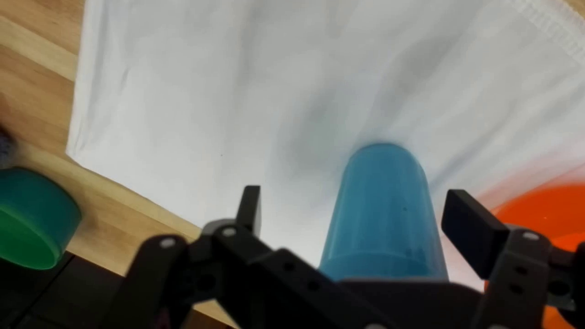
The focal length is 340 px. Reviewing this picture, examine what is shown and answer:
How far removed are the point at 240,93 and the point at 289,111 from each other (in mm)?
37

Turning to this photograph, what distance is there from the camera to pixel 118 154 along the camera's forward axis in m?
0.304

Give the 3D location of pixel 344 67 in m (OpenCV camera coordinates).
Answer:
(0.032, -0.060, 0.206)

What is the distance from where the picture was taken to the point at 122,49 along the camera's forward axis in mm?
234

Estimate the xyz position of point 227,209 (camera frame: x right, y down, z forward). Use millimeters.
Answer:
(-62, 43, 321)

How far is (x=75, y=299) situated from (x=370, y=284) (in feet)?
7.786

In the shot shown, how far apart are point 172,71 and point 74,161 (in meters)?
0.175

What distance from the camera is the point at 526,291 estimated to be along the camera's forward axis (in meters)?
0.082

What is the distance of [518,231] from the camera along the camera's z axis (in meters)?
0.118

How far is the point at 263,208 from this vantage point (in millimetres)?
306

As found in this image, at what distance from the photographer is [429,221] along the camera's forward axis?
176mm

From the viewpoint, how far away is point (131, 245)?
0.423m

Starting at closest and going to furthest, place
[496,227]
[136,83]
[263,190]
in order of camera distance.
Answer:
[496,227], [136,83], [263,190]

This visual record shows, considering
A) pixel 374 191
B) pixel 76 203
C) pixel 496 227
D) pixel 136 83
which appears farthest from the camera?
pixel 76 203

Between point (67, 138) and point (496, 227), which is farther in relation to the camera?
point (67, 138)

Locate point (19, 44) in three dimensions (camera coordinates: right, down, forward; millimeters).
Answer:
(-207, -91, 253)

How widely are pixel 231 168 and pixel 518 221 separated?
0.213 m

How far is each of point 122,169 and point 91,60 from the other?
109mm

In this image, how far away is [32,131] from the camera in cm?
31.6

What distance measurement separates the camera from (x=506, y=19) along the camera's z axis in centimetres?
17.2

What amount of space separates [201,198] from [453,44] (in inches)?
9.50

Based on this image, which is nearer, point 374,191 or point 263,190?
point 374,191

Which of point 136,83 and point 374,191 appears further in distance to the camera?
point 136,83
